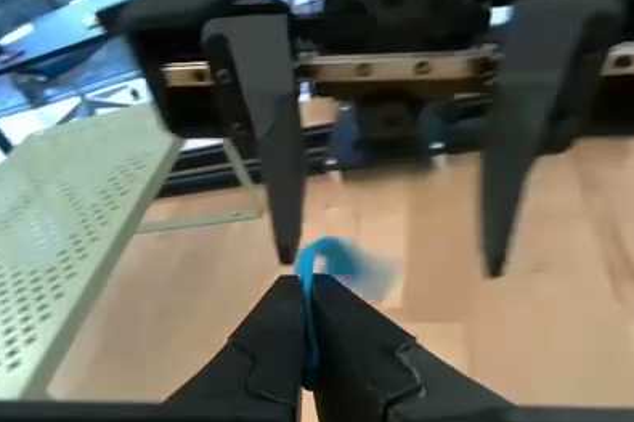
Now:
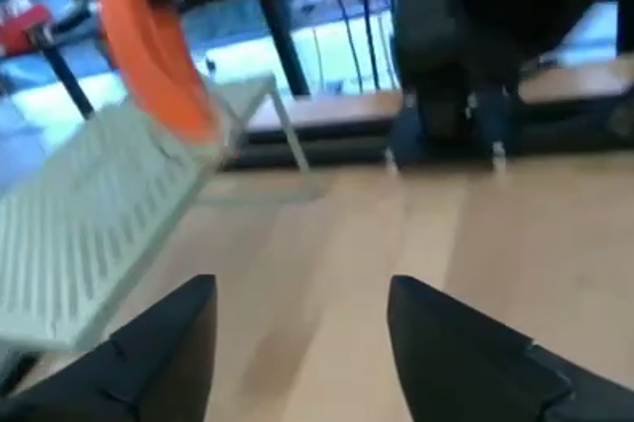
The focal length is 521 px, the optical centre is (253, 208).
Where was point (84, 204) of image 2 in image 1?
[14, 242]
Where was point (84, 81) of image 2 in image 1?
[1, 118]
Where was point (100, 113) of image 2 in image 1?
[22, 149]
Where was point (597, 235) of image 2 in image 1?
[543, 220]
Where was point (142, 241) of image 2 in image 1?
[85, 274]
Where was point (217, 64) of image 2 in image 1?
[142, 93]
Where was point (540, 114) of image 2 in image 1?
[471, 110]
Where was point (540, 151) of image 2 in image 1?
[475, 146]
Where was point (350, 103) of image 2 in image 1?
hidden
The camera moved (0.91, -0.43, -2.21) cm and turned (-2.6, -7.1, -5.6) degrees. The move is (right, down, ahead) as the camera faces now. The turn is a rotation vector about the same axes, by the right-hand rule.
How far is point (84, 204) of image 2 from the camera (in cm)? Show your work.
Match in image 1: (14, 242)
Lens distortion: small
Without the rotation = (14, 242) rotated by (2.6, 7.1, 5.6) degrees = (87, 198)
Parallax in y = 198 - 204 = -6 px, too small to triangulate
Depth ≈ 42.9 cm
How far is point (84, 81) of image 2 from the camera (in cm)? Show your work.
Match in image 1: (1, 118)
Lens distortion: small
Without the rotation = (1, 118) rotated by (2.6, 7.1, 5.6) degrees = (85, 78)
Parallax in y = 78 - 81 = -3 px, too small to triangulate
Depth ≈ 355.9 cm
